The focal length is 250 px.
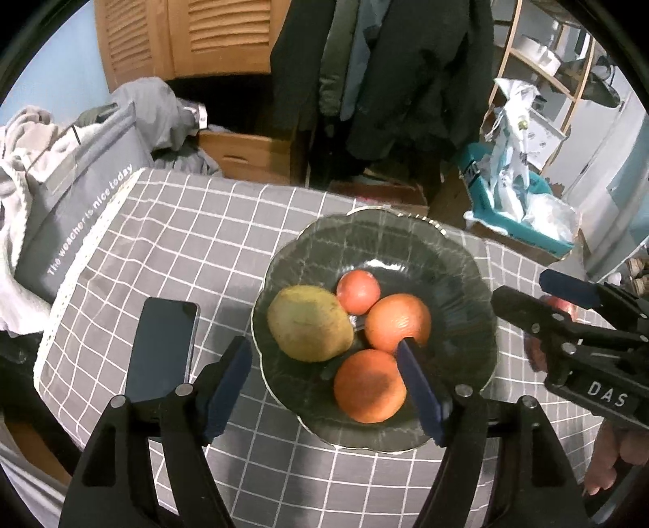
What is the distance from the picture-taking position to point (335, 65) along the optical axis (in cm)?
34.5

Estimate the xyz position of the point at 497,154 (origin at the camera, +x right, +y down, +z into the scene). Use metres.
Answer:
(0.390, -0.266, 0.407)

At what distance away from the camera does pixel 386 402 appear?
0.574 feet

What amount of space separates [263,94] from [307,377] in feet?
2.75

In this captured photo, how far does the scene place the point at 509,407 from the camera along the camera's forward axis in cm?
5.9

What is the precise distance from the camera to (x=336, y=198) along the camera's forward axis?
0.32 meters

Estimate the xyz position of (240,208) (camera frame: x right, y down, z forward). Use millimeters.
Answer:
(-107, -85, 302)

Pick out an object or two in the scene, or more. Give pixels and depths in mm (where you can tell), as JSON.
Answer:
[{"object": "dark phone", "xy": [162, 345], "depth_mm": 216}, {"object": "grey checked tabletop", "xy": [194, 243], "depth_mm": 285}, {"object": "small red fruit", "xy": [358, 292], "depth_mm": 235}, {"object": "orange", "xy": [396, 323], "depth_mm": 205}, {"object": "yellow-green mango", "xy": [310, 323], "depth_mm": 195}, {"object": "dark glass plate", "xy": [466, 260]}]

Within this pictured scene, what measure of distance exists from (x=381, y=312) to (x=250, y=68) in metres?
0.62

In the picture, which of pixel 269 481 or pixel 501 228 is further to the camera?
pixel 501 228

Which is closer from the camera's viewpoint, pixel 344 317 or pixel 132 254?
pixel 344 317

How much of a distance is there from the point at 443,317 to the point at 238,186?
0.30m

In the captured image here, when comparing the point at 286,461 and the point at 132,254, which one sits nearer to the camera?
the point at 286,461

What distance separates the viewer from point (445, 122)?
0.43 meters

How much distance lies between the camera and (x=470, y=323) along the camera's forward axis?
234 mm

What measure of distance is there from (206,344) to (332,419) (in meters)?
0.15

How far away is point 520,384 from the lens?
22.3 cm

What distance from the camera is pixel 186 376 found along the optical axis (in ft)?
0.68
